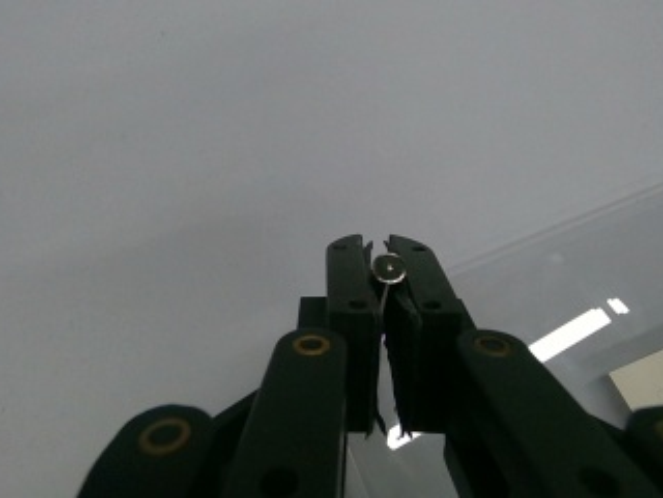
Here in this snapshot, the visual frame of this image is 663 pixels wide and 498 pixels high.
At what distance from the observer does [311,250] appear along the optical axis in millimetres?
150

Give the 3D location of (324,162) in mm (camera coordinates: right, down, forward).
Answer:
(-3, -31, 161)

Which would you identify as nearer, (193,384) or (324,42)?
(193,384)

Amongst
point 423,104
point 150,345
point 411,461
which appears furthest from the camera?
point 423,104

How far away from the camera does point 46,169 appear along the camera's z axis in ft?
0.499

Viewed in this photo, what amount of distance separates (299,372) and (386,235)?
3.68 inches

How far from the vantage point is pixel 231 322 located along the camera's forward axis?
0.140 metres

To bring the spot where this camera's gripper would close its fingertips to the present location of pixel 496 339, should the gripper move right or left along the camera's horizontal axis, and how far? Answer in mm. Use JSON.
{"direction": "right", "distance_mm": 18}

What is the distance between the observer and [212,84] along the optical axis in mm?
169

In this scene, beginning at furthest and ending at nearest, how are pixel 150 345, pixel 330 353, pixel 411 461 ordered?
pixel 150 345 → pixel 411 461 → pixel 330 353

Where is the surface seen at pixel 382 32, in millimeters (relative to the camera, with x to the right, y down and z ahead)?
(21, -89, 184)

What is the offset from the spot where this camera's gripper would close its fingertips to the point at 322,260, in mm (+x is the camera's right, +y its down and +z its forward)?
(-12, -4, 36)

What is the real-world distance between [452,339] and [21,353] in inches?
4.96

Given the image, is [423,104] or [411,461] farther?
[423,104]

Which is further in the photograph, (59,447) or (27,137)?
(27,137)

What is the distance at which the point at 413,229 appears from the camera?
15.5 centimetres

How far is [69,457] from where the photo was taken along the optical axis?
12.4 cm

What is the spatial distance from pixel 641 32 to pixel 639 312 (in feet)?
0.420

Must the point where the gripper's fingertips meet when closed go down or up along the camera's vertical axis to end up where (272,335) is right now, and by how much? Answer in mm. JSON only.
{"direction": "down", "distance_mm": 19}

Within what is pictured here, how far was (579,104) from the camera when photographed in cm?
17.9

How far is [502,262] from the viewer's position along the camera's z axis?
0.505 feet

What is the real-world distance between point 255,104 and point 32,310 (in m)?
0.101

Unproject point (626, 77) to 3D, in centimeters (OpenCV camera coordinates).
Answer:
(12.3, -7.1, 18.6)

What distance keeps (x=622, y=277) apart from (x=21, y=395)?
195 millimetres

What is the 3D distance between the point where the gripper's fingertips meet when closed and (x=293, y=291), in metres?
0.039

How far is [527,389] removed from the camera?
6.3cm

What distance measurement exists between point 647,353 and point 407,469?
0.094 metres
